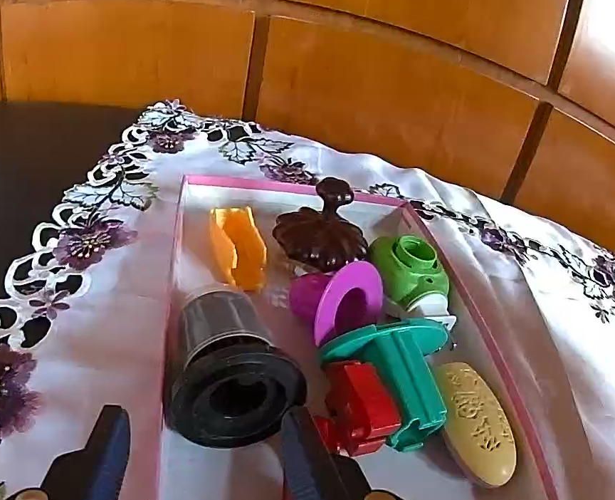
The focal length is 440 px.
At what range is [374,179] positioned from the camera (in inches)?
18.31

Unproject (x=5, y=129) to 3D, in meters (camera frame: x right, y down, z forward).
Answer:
(-0.348, -0.157, 0.419)

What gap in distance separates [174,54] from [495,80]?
1.347 feet

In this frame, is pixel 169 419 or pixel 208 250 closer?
pixel 169 419

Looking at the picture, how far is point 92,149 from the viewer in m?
0.401

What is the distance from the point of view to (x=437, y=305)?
0.868 ft

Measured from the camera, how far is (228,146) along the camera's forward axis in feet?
1.456

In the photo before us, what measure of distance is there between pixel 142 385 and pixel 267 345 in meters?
0.073

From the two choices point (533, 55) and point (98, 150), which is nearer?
point (98, 150)

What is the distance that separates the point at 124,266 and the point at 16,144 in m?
0.261

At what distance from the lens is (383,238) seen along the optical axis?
0.294 m

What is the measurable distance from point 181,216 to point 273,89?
1.022ft

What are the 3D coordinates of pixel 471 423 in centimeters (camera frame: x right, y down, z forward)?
(8.7, 8.2, 19.8)

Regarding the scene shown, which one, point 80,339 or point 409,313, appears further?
point 409,313

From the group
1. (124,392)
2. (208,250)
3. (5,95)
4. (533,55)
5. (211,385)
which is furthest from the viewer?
(5,95)

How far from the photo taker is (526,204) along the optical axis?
23.58 inches

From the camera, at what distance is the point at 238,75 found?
1.717 feet

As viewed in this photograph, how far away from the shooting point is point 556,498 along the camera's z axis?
16.7 centimetres

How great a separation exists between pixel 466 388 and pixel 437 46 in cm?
43.0

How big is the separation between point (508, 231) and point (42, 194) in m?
0.482

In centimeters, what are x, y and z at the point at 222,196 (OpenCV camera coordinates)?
(-6.4, -4.1, 33.0)

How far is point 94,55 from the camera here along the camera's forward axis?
0.499 meters

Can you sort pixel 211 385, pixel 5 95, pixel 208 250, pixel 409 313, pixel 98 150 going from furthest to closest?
pixel 5 95, pixel 98 150, pixel 208 250, pixel 409 313, pixel 211 385
